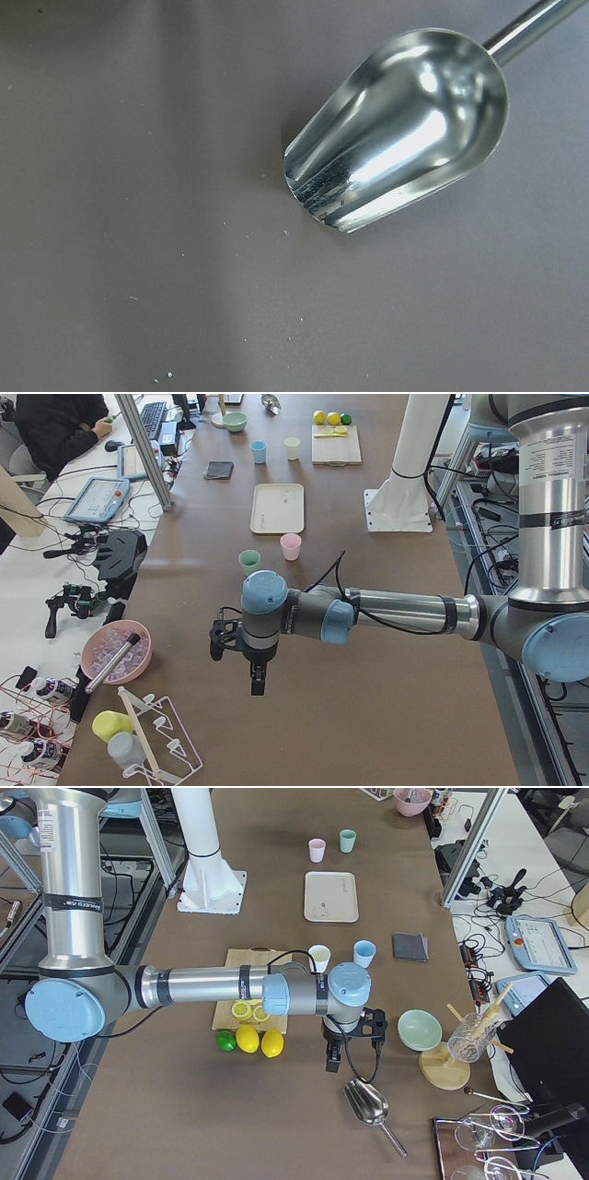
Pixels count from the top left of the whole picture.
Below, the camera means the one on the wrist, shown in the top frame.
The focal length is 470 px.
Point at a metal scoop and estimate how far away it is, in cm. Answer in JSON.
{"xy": [396, 129], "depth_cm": 30.5}
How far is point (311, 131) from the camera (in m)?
0.310
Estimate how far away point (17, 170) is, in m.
0.336
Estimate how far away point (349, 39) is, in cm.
32.9
